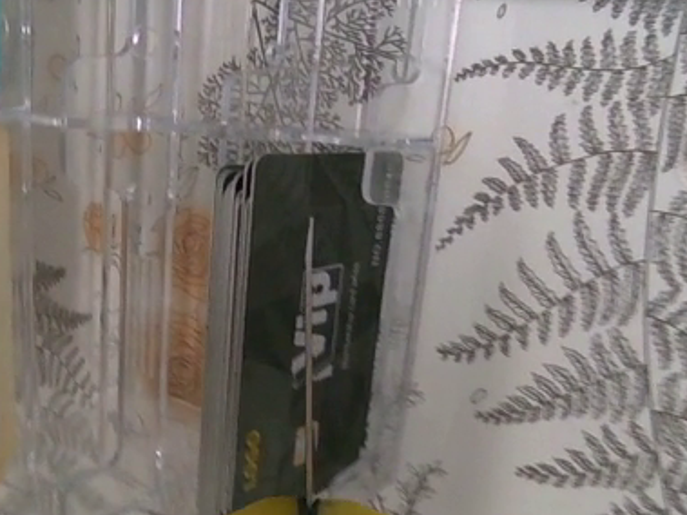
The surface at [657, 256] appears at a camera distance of 166 mm.
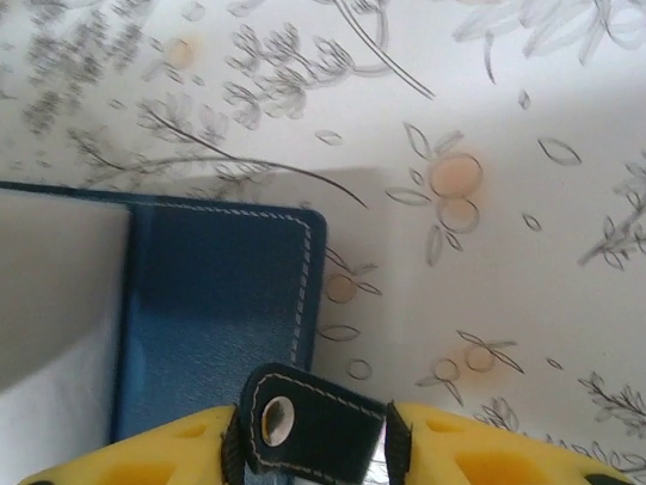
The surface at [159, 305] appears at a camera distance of 132 mm.
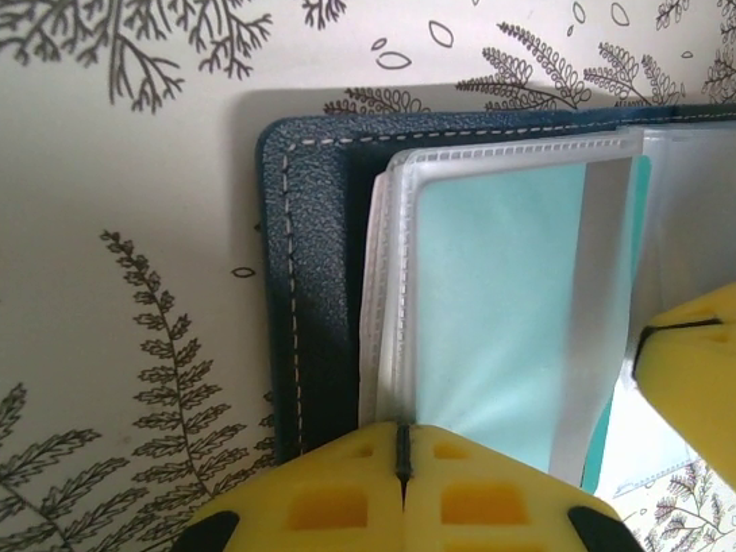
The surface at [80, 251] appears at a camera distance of 65 mm.
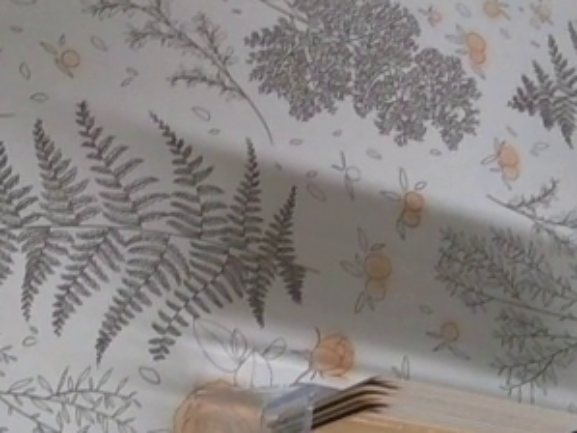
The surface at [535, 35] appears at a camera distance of 409 mm.
